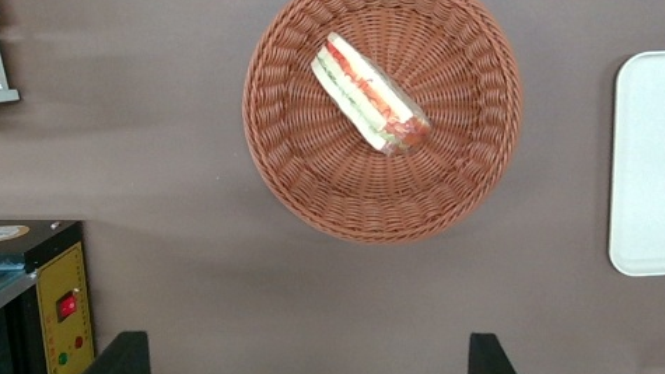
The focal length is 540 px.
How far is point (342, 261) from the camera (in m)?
0.67
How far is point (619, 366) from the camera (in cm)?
68.6
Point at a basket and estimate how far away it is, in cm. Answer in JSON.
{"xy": [403, 16], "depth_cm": 59.1}
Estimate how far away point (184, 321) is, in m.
0.69
